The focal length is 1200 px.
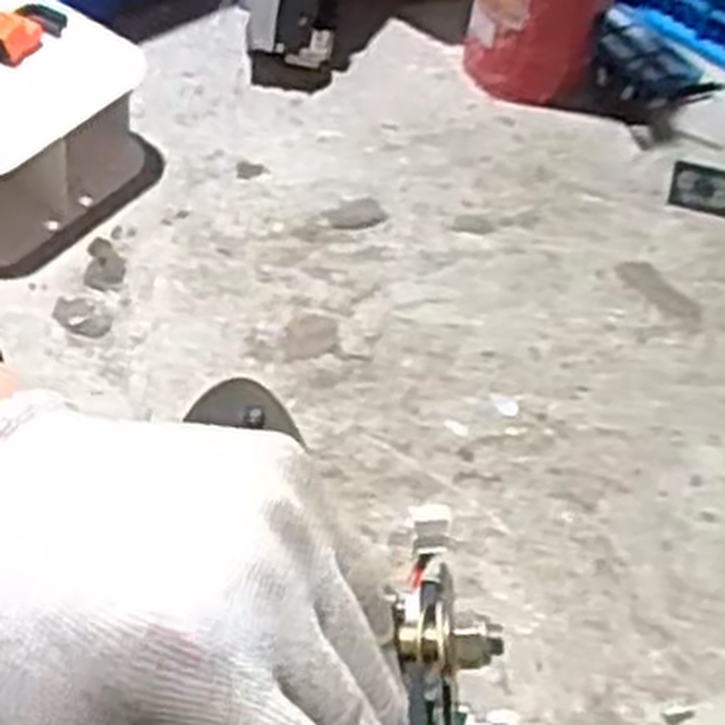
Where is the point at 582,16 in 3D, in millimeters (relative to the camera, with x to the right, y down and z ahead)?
(218, -349, 1292)

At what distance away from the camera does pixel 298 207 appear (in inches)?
47.32

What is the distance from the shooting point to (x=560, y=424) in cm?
106.8

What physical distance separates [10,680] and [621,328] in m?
0.955

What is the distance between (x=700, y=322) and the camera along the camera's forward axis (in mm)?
1173

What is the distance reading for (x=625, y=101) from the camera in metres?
1.351

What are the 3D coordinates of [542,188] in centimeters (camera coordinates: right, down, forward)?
(17.9, -17.5, 127.1)

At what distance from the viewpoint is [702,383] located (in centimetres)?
111.4

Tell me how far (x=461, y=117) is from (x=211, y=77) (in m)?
0.273

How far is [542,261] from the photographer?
120.6 cm

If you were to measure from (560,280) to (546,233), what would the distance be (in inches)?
2.85

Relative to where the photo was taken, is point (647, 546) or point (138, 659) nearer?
point (138, 659)

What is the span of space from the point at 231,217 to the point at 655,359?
0.420 m

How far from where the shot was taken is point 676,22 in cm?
142.4

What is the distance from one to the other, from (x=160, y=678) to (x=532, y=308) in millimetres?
940

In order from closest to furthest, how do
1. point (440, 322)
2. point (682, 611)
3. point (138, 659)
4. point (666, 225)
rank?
1. point (138, 659)
2. point (682, 611)
3. point (440, 322)
4. point (666, 225)

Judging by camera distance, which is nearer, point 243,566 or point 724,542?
point 243,566

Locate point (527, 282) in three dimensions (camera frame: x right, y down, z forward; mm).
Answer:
(153, -74, 1174)

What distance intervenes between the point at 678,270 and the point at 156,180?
0.515 metres

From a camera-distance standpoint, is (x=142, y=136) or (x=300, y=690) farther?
(x=142, y=136)

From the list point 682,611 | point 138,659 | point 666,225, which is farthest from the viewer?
point 666,225

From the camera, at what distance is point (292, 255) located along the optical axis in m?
1.164

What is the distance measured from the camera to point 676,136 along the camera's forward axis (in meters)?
1.332
